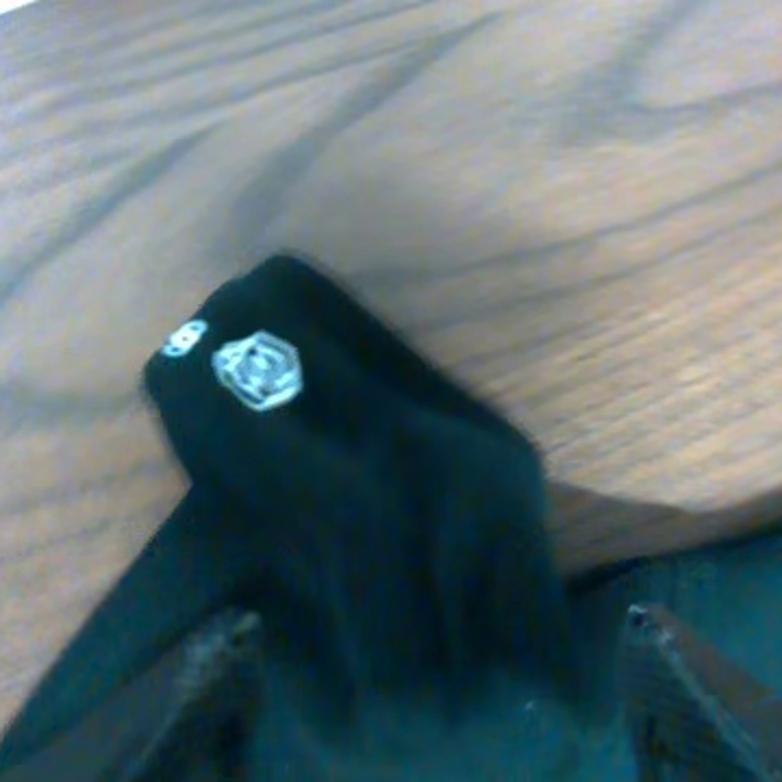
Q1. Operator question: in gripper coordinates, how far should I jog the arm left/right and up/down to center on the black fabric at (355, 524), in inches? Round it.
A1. 1 inch to the left, then 1 inch down

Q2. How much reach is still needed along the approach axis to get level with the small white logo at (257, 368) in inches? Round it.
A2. 3 inches

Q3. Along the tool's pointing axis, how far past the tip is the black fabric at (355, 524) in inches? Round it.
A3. 2 inches

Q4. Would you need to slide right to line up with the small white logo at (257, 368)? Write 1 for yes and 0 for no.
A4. 0

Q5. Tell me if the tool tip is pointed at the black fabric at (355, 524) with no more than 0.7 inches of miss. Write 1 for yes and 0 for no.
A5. 0

